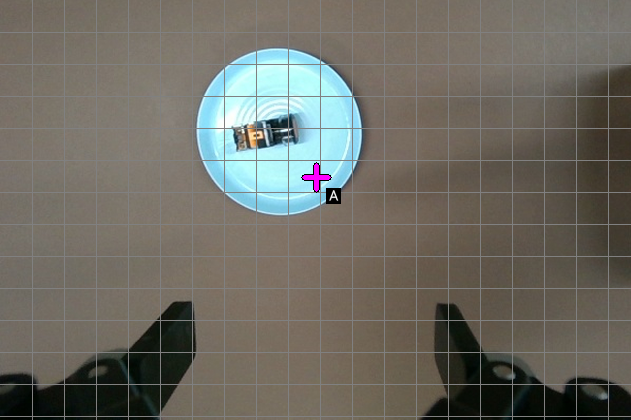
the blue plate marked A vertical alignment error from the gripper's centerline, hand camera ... 1.1 inches up
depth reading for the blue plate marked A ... 18.6 inches
